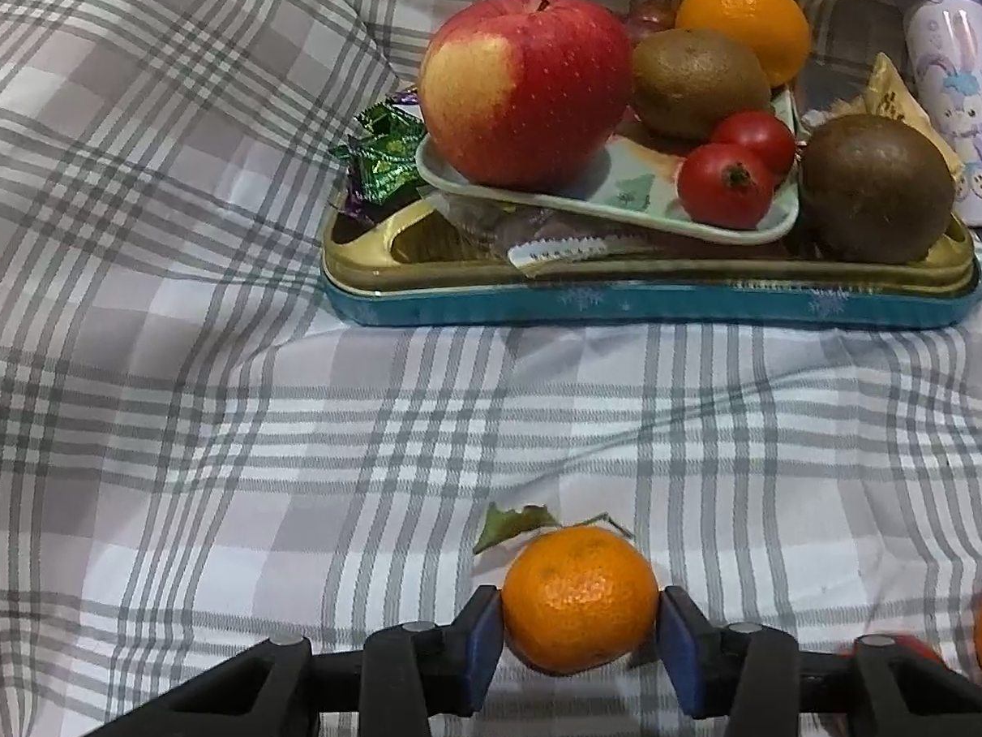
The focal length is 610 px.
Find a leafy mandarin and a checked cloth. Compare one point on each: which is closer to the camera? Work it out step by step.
Leafy mandarin: at (580, 609), depth ≈ 13.3 cm
Checked cloth: at (169, 433), depth ≈ 21.1 cm
Depths: 13.3 < 21.1
Closer: leafy mandarin
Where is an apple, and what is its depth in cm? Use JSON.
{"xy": [523, 88], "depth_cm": 16.0}
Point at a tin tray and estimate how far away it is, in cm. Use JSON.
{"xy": [647, 305], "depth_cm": 23.2}
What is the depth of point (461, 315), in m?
0.24
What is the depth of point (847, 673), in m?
0.09
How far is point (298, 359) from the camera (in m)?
0.23
